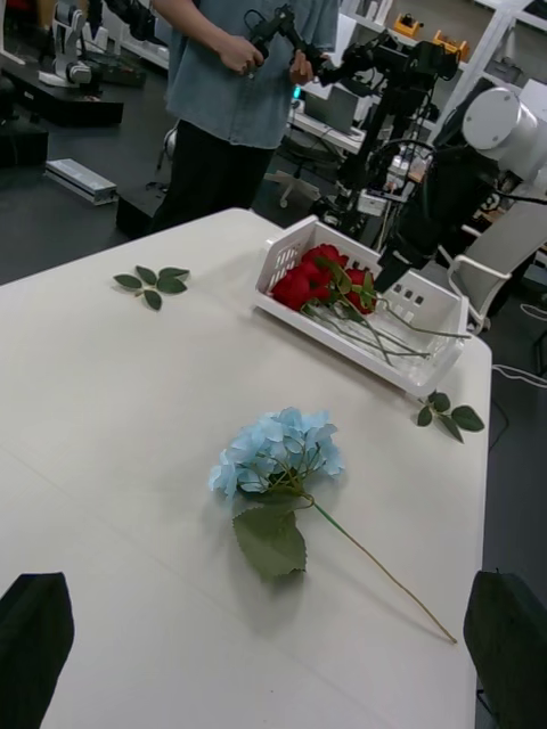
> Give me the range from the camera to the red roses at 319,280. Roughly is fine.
83 centimetres.
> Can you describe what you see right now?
I see a white table with flowers, loose leaves and a white basket on it, and a person standing behind it in a room full of robot arms and equipment.
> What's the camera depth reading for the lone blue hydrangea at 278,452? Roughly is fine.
Approximately 47 centimetres.
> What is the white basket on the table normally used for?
Holding or carrying things
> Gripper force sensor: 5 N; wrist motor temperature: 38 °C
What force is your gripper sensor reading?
My gripper force sensor reads 5 N.
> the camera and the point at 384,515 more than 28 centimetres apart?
Yes.
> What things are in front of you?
Flowers, leaves, a basket, a table, a person, robot arms
